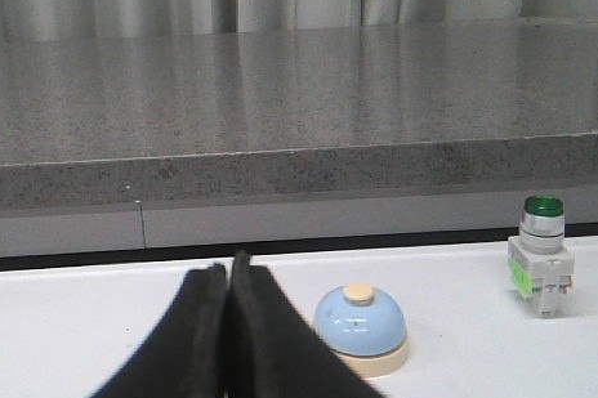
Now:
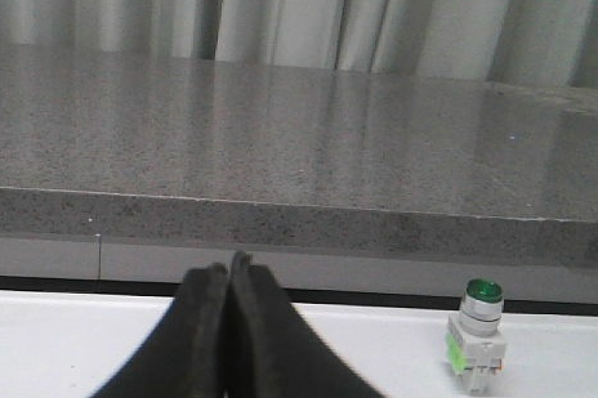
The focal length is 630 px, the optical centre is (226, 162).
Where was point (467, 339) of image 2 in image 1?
[531, 258]
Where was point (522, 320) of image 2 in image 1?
[589, 242]
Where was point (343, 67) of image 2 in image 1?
[369, 23]
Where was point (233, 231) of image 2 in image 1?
[273, 182]
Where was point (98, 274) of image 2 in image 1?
[144, 243]
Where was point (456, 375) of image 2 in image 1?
[524, 299]
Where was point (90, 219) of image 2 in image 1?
[128, 186]
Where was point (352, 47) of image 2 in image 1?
[375, 1]
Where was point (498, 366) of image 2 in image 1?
[567, 283]
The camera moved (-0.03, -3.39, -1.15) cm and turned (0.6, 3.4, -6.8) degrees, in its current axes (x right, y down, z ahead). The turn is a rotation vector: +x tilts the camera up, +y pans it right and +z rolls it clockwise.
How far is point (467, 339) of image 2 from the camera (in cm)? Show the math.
Match in image 1: (531, 258)
Lens distortion: small
With the camera's turn undone = (531, 258) rotated by (-0.6, -3.4, 6.8) degrees = (473, 295)
Parallax in y = 295 − 339 = -44 px
Pixels from centre = 295 − 162 = 133 px
Depth = (focal length × move down − pixels from centre × move ahead) ÷ parallax = (630 × (-3.39) − 133 × (-1.15)) ÷ (-44) = (-2135.7 − (-152.95)) ÷ (-44) = -1982.75 ÷ (-44) = 45.1 cm
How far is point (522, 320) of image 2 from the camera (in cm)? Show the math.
Match in image 1: (589, 242)
Lens distortion: small
With the camera's turn undone = (589, 242) rotated by (-0.6, -3.4, 6.8) degrees = (530, 285)
Parallax in y = 285 − 320 = -35 px
Pixels from centre = 285 − 162 = 123 px
Depth = (focal length × move down − pixels from centre × move ahead) ÷ parallax = (630 × (-3.39) − 123 × (-1.15)) ÷ (-35) = (-2135.7 − (-141.45)) ÷ (-35) = -1994.25 ÷ (-35) = 57.0 cm
